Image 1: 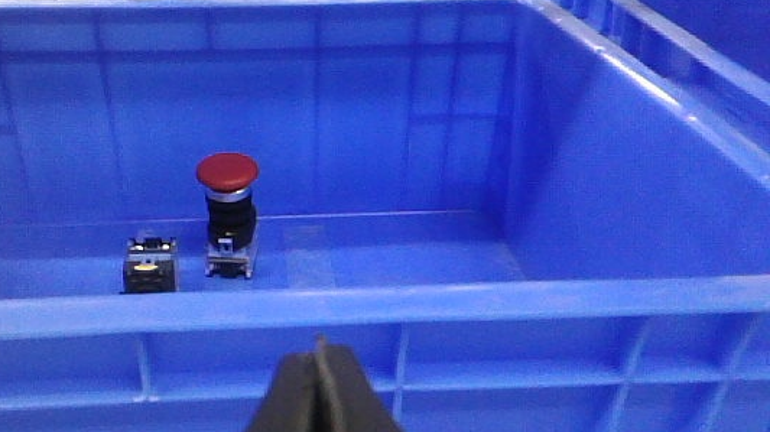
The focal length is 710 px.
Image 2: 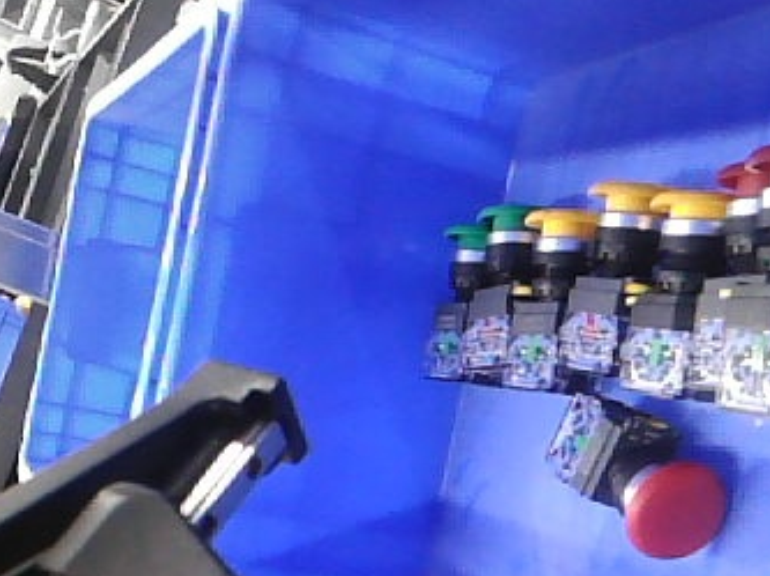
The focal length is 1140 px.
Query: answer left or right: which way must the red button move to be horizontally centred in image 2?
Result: left
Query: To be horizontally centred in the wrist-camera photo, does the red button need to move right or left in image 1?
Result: right
